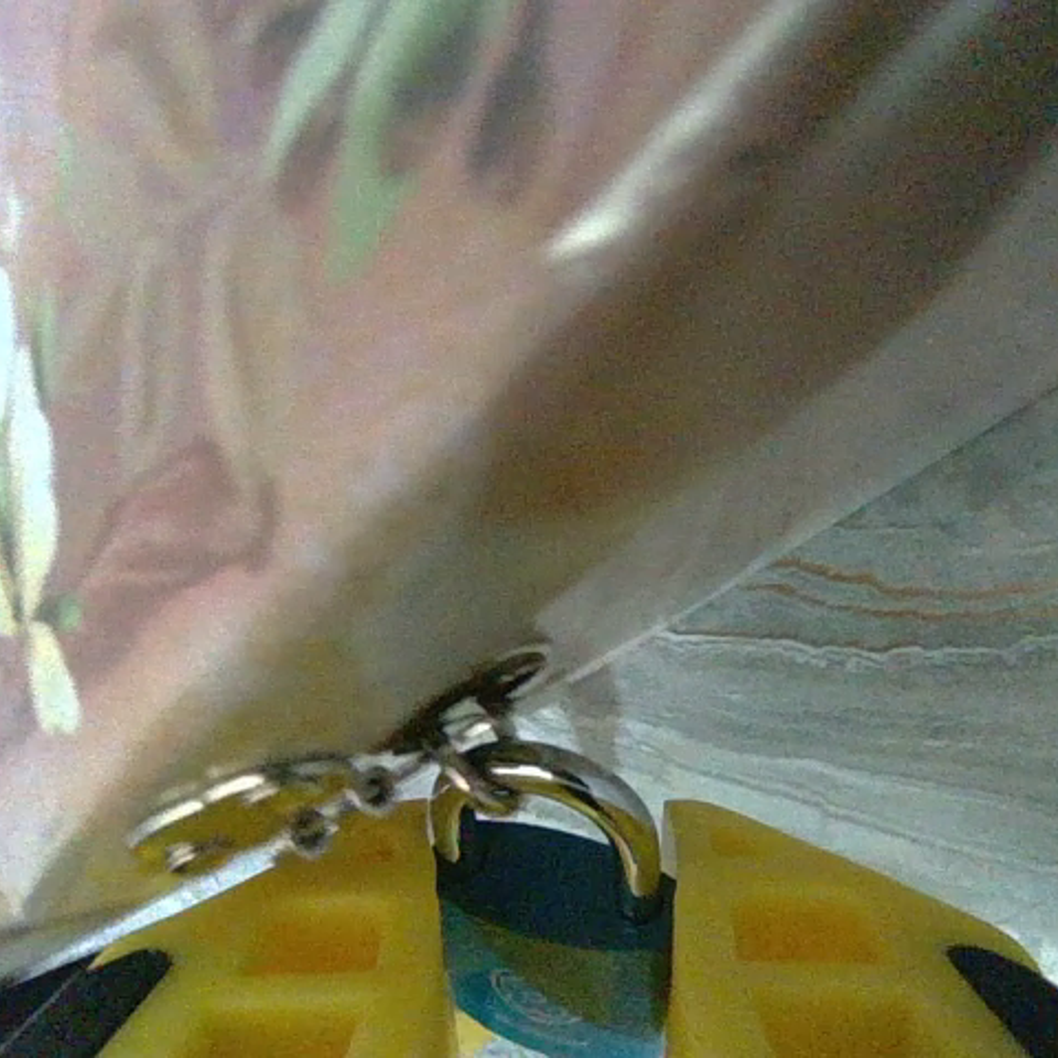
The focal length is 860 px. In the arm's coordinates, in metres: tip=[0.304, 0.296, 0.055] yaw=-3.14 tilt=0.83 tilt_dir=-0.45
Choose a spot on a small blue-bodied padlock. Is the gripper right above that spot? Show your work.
Small blue-bodied padlock: pixel (556, 920)
Going straight down, the gripper lands at: (557, 855)
Error right in the image ≈ 0.008 m
Error up in the image ≈ -0.001 m
Image right, in the arm's axes = (cos(yaw), sin(yaw)) = (cos(-3.14), sin(-3.14)) = (-1.000, -0.002)
Image up, in the arm's axes = (-sin(yaw), cos(yaw)) = (0.002, -1.000)
Move = error right × image right + error up × image up = 0.008 × (-1.000, -0.002) + (-0.001) × (0.002, -1.000) = (-0.008, 0.001) m
Goal = tip + move = (0.304, 0.296) + (-0.008, 0.001) = (0.296, 0.297) m
Length of the move = √((-0.008)² + 0.001²) = 0.008 m
Lined up (within 0.02 m)? 0.008 < 0.02, so yes
